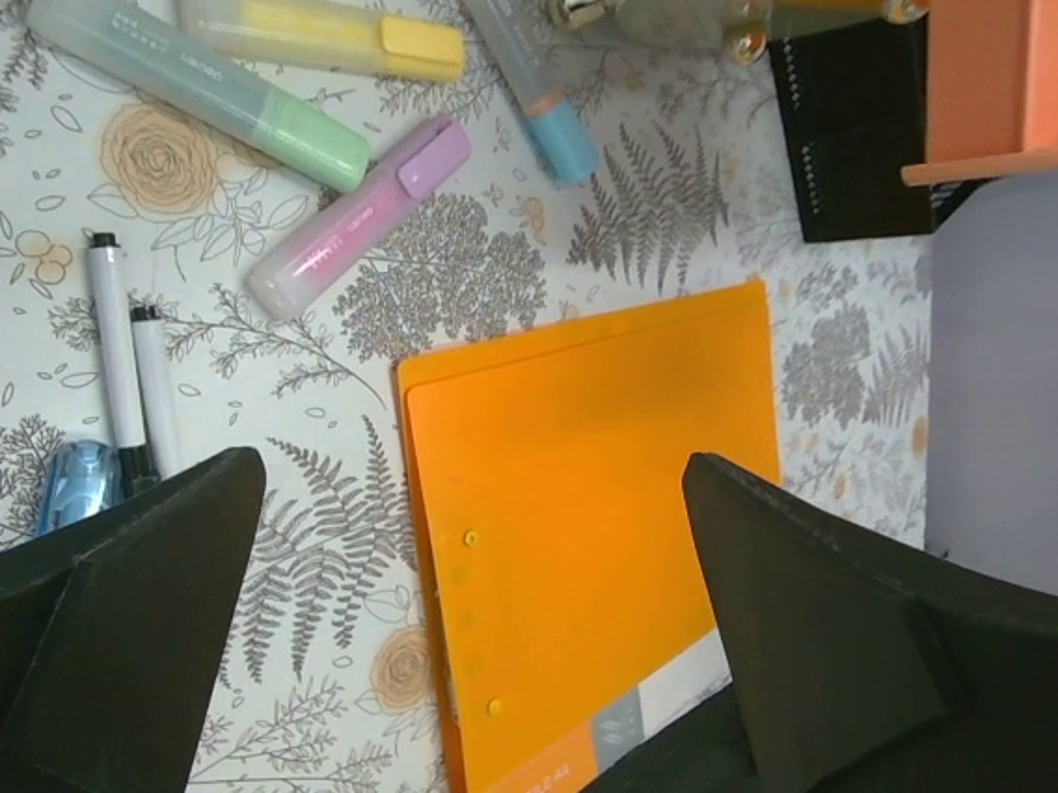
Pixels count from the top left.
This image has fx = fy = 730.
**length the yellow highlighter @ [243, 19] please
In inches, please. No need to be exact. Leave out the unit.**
4

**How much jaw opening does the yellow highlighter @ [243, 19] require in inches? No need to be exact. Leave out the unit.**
1

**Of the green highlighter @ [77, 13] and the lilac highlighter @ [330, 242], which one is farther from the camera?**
lilac highlighter

